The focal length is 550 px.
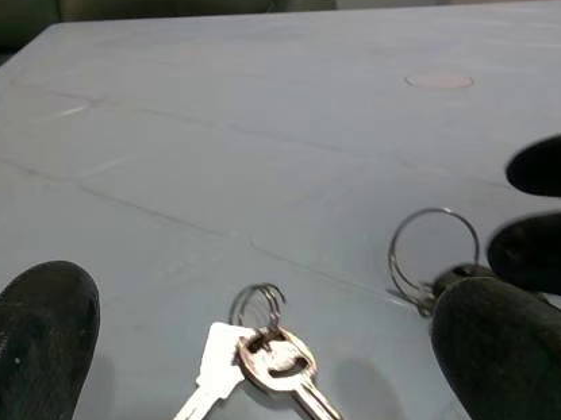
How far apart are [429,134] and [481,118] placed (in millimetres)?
45

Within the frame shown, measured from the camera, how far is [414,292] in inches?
7.48

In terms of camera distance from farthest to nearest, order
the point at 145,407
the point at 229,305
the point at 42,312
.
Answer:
1. the point at 229,305
2. the point at 145,407
3. the point at 42,312

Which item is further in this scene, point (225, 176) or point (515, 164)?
point (225, 176)

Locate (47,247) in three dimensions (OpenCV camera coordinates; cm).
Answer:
(-9.9, 1.6, 22.4)

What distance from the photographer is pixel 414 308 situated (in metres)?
0.18

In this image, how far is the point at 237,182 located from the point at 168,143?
7.6cm

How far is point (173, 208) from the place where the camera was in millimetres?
253

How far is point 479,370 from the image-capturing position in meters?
0.09

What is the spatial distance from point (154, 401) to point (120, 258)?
8.2 centimetres

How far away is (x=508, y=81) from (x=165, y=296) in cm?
33.8

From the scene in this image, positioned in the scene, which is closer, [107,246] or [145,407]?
[145,407]

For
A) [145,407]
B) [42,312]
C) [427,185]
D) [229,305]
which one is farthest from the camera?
[427,185]

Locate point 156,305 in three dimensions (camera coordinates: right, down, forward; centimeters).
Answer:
(-4.3, 3.3, 18.6)

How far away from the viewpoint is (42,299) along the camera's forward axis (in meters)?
0.08

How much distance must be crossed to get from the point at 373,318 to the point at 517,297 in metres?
0.10

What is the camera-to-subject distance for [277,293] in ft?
0.63

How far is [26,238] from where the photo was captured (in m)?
0.23

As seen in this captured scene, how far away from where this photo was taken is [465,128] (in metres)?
0.34

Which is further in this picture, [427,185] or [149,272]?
[427,185]

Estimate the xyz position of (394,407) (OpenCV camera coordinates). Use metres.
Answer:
(0.030, 0.052, 0.146)

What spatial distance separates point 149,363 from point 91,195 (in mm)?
133

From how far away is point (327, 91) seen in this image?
41.7 cm
